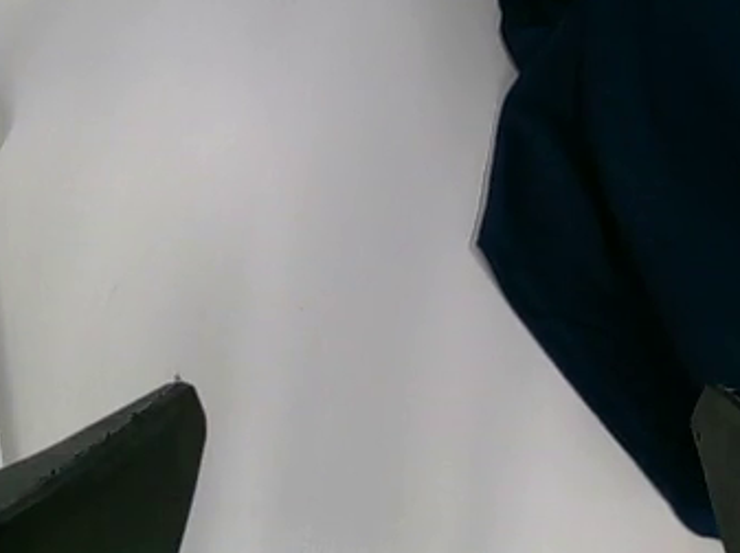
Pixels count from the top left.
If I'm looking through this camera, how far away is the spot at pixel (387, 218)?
413 mm
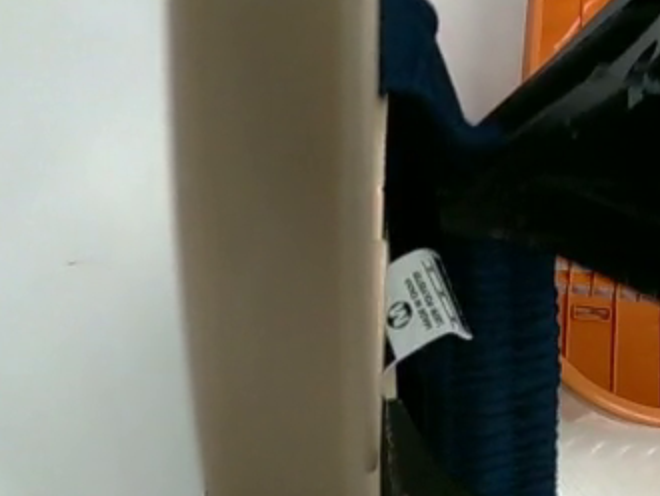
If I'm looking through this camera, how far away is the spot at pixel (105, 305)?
564 mm
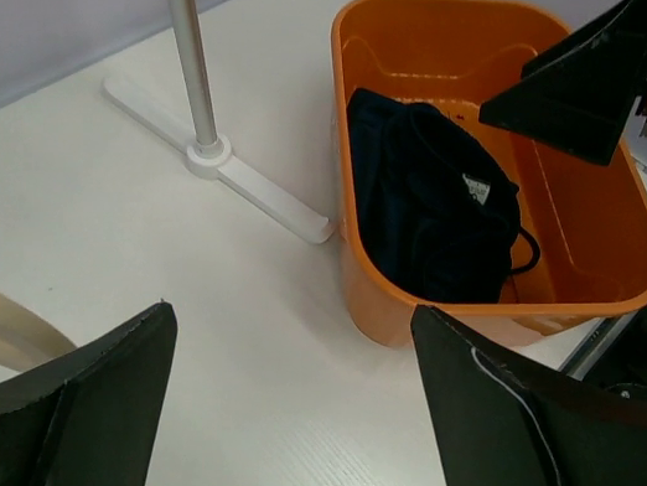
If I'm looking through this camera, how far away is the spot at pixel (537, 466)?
75 mm
